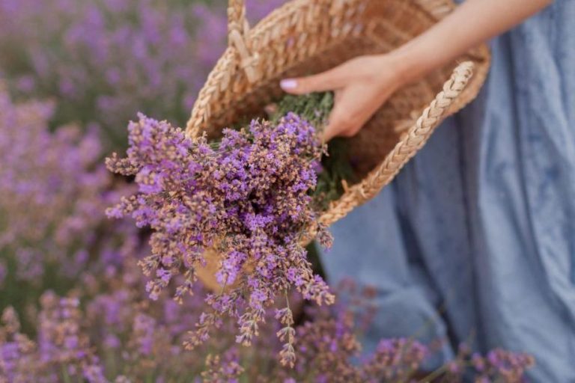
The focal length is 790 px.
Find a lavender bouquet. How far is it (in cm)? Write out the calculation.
Position in the image: (232, 212)
Edge pixels: (223, 132), (284, 363)
Apparent span = √((284 - 223)² + (363 - 132)²) = 239 px
Real span ≈ 27.0 cm
Distance = focal length × real span / apparent span = 790 × 27.0 / 239 = 89.2 cm
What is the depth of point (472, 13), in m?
1.10
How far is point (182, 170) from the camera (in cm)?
86.8
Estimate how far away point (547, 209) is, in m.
1.27
